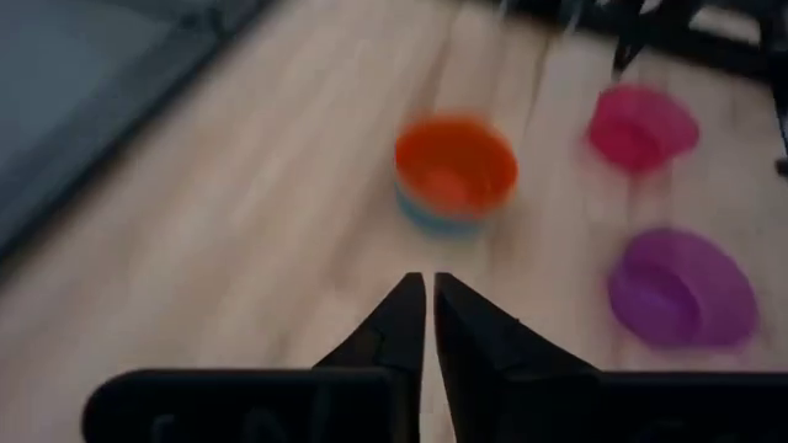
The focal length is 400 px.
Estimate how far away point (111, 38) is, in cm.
161.2
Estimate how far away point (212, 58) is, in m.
0.51
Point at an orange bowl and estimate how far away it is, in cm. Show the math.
Pixel: (456, 158)
Edges: (397, 166), (516, 166)
Span in pixels = 516 - 397 = 119 px
Physical span ~ 11.4 cm
Distance from the camera = focal length * physical span / span in pixels = 400 * 11.4 / 119 = 38.3 cm
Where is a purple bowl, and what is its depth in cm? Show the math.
Pixel: (682, 297)
Edges: (683, 231), (683, 345)
Span in pixels = 345 - 231 = 114 px
Physical span ~ 10.7 cm
Distance from the camera = focal length * physical span / span in pixels = 400 * 10.7 / 114 = 37.5 cm
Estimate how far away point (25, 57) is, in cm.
153.3
